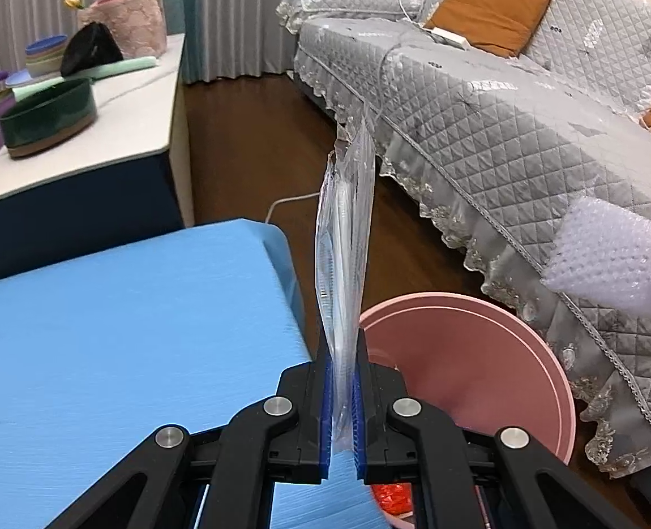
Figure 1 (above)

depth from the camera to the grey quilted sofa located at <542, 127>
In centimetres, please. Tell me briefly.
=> Around 44 centimeters.
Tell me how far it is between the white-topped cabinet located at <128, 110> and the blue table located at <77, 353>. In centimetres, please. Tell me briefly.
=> That's roughly 32 centimeters.
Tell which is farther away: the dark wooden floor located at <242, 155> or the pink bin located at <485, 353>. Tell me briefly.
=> The dark wooden floor.
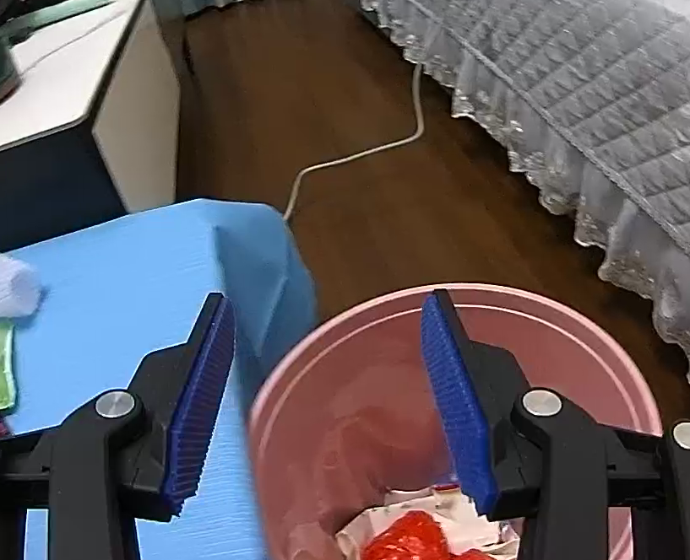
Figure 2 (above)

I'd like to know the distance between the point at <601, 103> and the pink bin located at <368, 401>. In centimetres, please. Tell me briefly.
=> 41 centimeters
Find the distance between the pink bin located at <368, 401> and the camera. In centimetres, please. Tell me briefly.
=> It's roughly 40 centimeters from the lens.
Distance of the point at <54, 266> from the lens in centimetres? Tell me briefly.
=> The point at <54, 266> sits about 38 centimeters away.
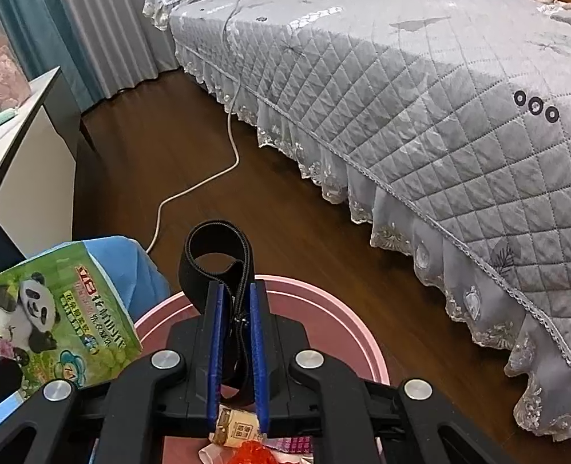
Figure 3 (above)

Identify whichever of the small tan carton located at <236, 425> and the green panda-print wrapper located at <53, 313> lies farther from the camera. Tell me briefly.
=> Farther: the small tan carton
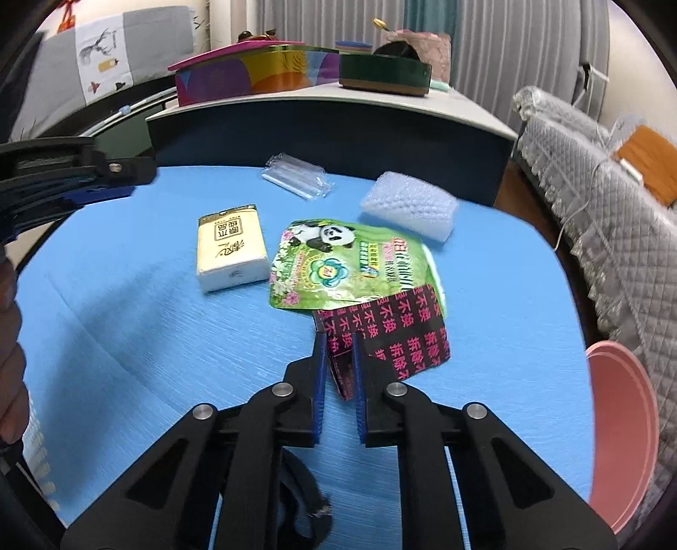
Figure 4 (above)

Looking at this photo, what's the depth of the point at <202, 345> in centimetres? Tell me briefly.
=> About 15 centimeters.
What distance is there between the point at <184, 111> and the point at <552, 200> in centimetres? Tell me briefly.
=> Around 122 centimeters, point to point.
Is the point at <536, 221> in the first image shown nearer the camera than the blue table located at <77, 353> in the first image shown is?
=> No.
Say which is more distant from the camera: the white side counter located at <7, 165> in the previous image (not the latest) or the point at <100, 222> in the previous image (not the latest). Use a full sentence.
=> The point at <100, 222> in the previous image (not the latest) is the more distant one.
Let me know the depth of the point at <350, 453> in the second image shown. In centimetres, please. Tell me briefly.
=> The depth is 42 centimeters.
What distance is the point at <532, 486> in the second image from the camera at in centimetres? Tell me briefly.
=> 7 centimeters from the camera.
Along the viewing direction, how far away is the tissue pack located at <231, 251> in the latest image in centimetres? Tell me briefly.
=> Depth: 17 centimeters.
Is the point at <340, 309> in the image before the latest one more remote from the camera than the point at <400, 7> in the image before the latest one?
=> No.
